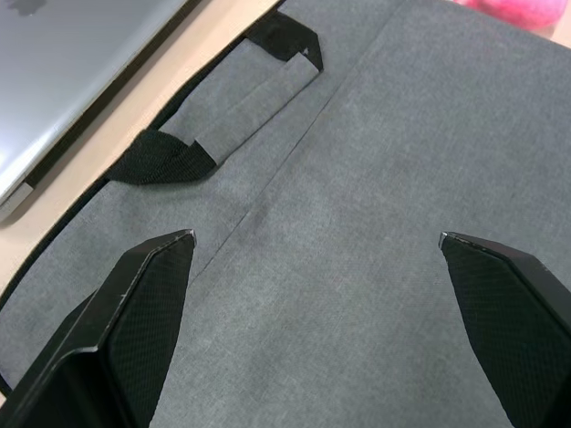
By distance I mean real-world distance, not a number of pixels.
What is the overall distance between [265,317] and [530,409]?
0.398 feet

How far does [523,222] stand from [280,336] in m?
0.15

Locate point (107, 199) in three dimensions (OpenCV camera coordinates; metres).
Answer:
(-0.097, -0.008, 0.193)

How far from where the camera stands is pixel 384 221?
0.633 feet

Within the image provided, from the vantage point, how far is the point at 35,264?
0.18 metres

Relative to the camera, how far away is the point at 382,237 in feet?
0.62

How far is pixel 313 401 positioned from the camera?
15.9cm

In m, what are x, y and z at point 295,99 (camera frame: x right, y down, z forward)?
(0.007, -0.074, 0.232)

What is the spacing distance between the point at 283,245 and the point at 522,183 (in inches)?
5.78

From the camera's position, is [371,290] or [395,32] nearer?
[371,290]

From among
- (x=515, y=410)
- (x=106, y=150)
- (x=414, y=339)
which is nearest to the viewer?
(x=515, y=410)

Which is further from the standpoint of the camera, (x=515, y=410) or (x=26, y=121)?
(x=26, y=121)

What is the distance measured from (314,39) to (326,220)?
0.458 ft

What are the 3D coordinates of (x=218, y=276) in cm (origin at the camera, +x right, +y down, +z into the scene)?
(-3.4, 3.1, 18.0)

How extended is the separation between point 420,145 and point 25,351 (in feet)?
0.77

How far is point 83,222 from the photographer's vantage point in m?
0.19

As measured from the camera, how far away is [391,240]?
0.19 metres

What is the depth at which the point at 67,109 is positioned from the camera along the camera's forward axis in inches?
8.87

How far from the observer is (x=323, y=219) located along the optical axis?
192 millimetres

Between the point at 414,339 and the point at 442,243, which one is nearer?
the point at 442,243

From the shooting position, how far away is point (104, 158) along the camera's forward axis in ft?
0.76

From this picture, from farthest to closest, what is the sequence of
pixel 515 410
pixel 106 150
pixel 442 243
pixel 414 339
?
pixel 106 150 > pixel 414 339 > pixel 442 243 > pixel 515 410
